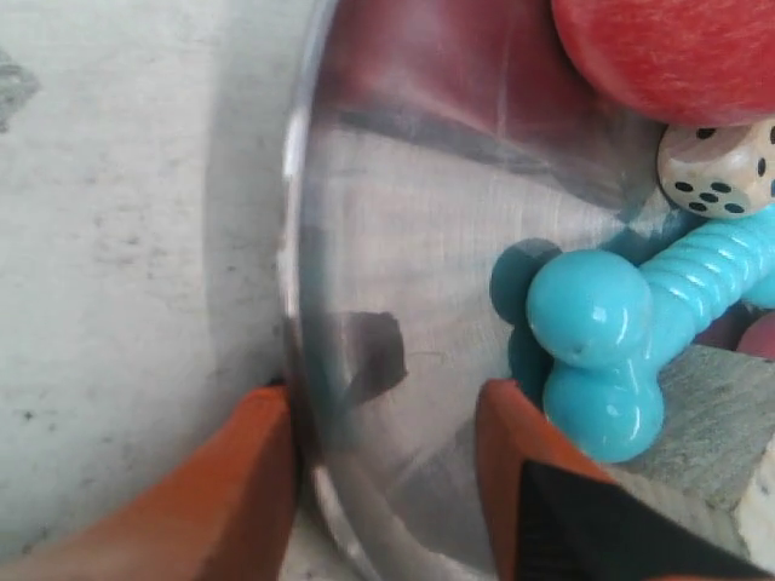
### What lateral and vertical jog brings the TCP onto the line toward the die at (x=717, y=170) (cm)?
right: 9.1 cm and up: 3.7 cm

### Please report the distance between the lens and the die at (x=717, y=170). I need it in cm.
about 16.9 cm

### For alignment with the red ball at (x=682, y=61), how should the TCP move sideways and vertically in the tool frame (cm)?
right: 6.0 cm and up: 6.7 cm

